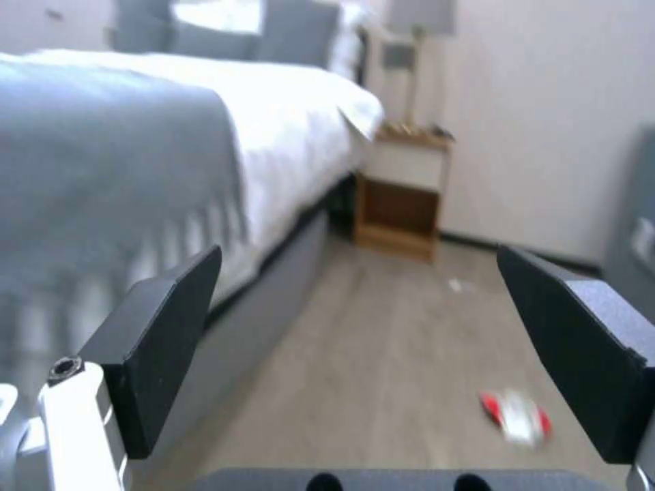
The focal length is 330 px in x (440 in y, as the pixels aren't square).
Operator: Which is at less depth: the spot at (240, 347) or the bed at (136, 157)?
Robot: the bed at (136, 157)
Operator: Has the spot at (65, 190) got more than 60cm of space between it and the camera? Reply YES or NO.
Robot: NO
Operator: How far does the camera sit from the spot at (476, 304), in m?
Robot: 1.354m
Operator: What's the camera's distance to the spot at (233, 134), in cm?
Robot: 60.1cm
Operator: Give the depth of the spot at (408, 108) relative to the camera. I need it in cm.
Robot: 163.6cm
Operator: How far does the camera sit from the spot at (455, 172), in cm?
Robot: 180.2cm
